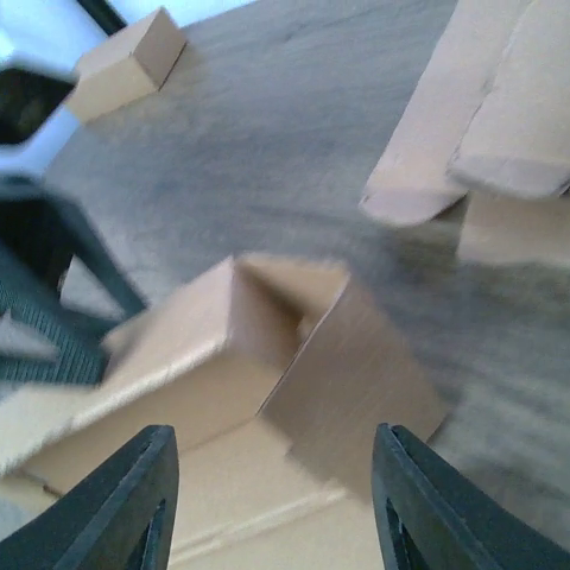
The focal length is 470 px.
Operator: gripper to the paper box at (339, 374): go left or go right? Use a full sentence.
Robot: Relative to the end effector, the paper box at (339, 374) falls on the right.
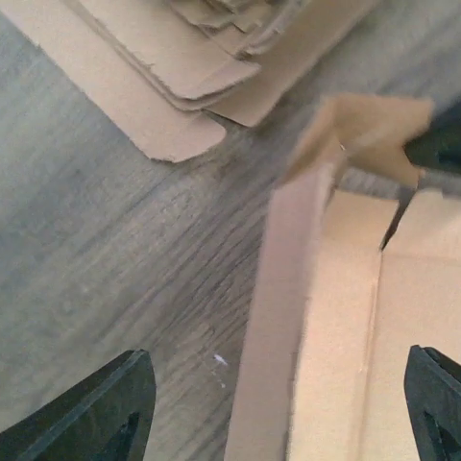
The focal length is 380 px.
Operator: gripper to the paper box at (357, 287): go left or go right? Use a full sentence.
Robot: Relative to the end effector, the paper box at (357, 287) falls on the right.
